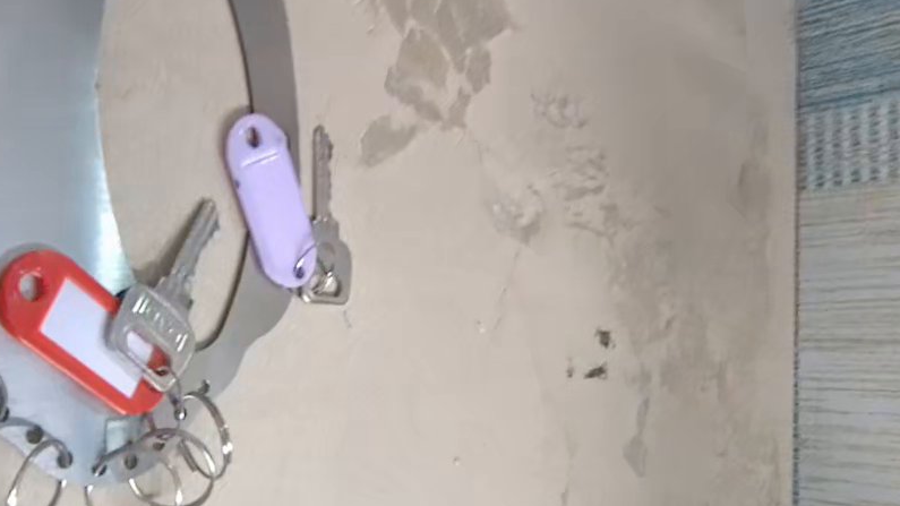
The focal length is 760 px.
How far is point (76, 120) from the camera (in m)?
0.185
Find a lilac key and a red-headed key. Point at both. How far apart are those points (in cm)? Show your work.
Lilac key: pixel (259, 160), depth ≈ 22.2 cm
Red-headed key: pixel (56, 306), depth ≈ 17.9 cm
Offset across the image ≈ 6.0 cm
Depth offset = 22.2 − 17.9 = 4.3 cm
Straight-line distance = √(offset across the image² + depth offset²) = √(6.0² + 4.3²) = 7.4 cm
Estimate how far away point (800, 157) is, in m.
0.676
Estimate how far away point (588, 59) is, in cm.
37.1
